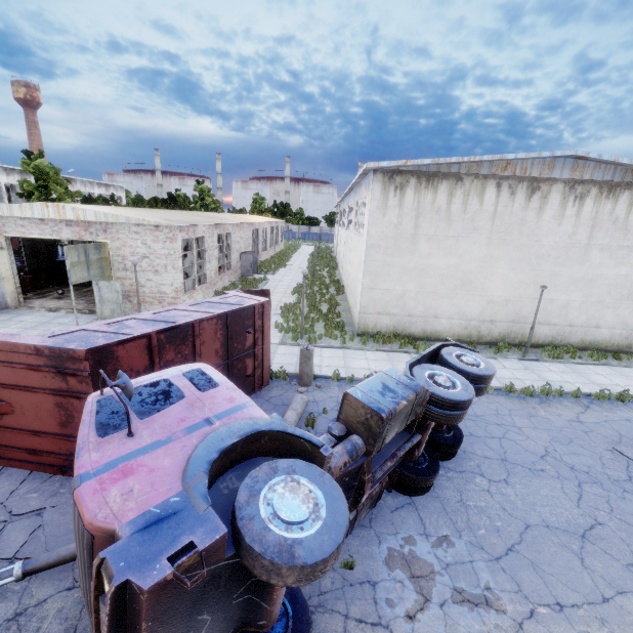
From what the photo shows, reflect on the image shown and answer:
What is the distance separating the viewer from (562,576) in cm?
573

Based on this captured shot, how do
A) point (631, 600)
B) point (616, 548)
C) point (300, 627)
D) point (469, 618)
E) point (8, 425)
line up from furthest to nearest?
point (8, 425) > point (616, 548) > point (631, 600) > point (469, 618) > point (300, 627)

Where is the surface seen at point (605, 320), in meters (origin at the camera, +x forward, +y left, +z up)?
(16.41, -14.30, -0.18)

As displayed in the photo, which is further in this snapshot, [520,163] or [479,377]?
[520,163]

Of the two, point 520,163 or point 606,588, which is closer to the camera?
point 606,588

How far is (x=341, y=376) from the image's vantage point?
40.2ft

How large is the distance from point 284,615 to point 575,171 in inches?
737

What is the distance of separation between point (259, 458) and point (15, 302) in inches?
827

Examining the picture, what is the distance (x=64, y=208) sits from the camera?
1642cm

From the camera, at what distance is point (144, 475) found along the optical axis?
3450 mm

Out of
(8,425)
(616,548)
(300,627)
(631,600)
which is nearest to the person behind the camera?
(300,627)

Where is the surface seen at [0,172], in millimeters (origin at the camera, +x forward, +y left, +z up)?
(41393, 40222, 18292)

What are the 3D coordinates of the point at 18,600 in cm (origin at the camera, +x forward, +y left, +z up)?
(482, 448, -428)

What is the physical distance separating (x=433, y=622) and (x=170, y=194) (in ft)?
201

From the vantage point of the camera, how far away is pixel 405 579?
550cm

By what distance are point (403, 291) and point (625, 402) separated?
9198 mm

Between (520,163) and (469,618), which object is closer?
(469,618)

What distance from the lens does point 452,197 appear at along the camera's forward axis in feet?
49.2

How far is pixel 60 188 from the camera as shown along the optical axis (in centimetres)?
2871

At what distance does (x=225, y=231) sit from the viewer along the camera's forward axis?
25.7 meters

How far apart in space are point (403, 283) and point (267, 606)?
14.0 metres

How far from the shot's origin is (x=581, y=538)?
648cm

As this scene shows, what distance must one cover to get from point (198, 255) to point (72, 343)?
23.7 meters
